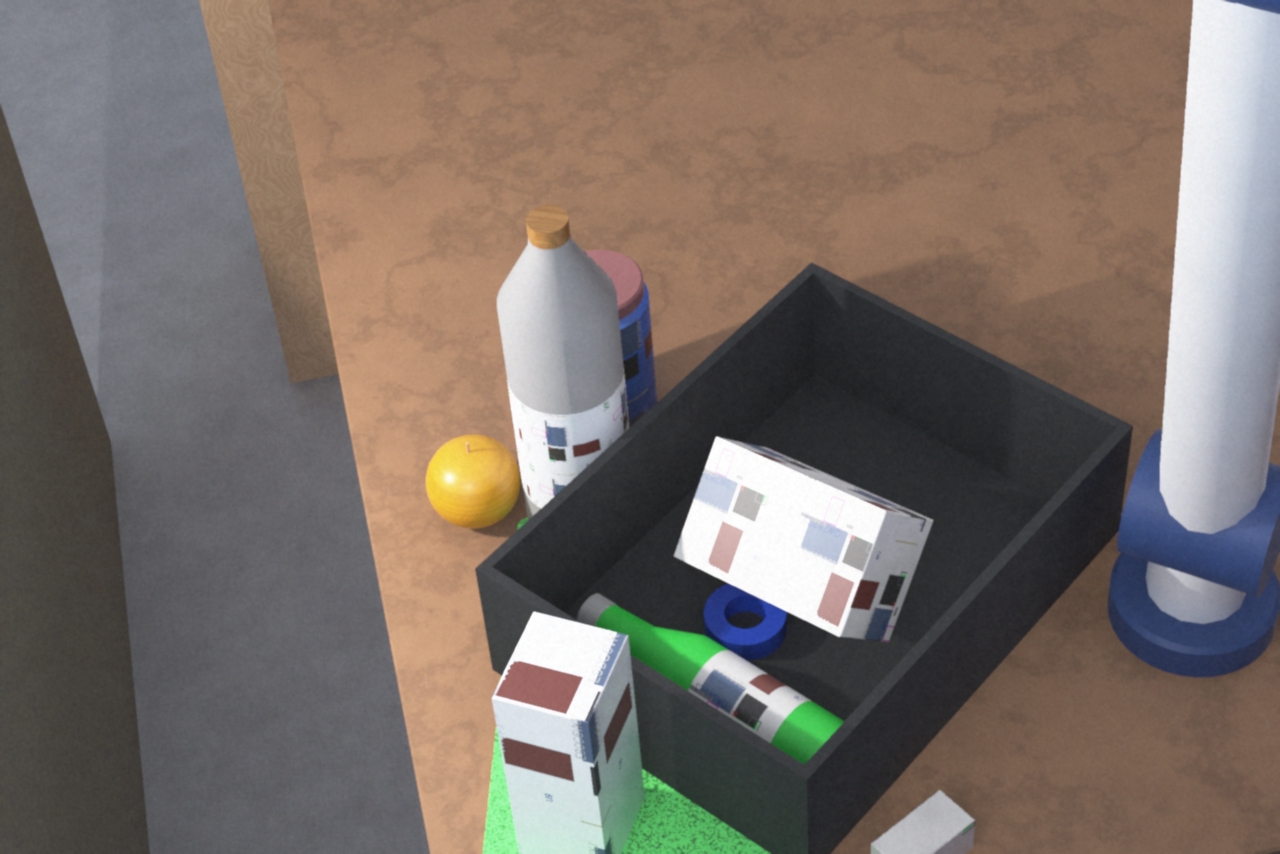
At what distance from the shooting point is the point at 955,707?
175.6 centimetres

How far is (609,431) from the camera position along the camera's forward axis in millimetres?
1811

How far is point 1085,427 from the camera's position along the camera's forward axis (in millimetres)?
1809

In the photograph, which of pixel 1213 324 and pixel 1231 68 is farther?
pixel 1213 324

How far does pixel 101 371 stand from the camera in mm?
3202

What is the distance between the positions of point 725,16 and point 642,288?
0.56 metres

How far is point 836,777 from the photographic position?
1.63 m

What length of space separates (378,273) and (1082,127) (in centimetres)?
65.8

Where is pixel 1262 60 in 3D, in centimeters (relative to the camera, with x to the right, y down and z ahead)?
(33.2, -19.5, 127.8)

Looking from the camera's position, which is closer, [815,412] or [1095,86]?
[815,412]

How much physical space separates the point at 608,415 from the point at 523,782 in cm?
31.0

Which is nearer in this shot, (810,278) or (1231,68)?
(1231,68)

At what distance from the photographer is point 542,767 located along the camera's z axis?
1601 millimetres

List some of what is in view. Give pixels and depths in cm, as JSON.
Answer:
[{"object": "box", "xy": [803, 540], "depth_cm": 173.7}]

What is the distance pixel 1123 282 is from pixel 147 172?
1.83 metres

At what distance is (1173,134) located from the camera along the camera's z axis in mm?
2188

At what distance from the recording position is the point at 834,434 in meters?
1.96

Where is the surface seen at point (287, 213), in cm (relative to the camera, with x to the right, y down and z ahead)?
(-43.4, -26.3, 295.3)
